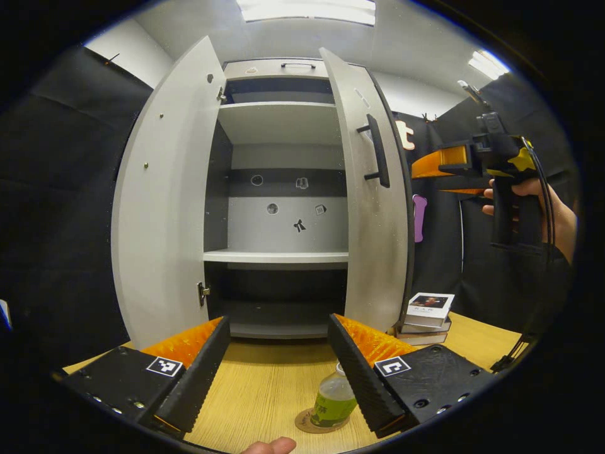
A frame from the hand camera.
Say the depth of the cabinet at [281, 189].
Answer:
about 0.678m
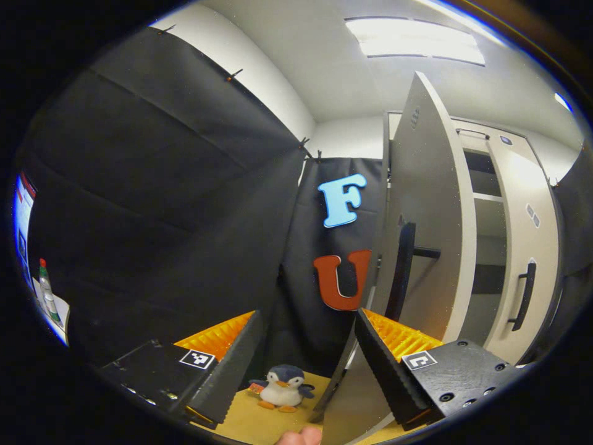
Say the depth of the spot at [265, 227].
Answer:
about 0.990m
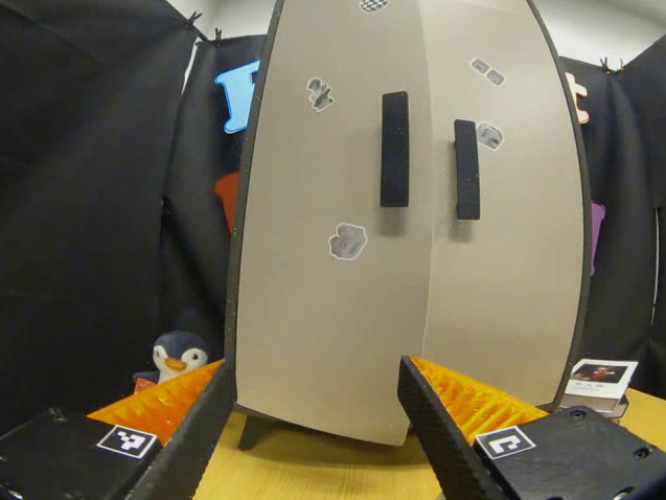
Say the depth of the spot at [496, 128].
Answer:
about 0.379m
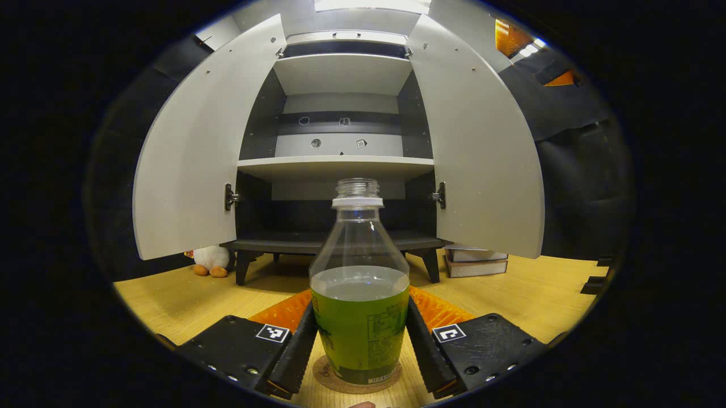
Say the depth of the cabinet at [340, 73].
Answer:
about 0.479m
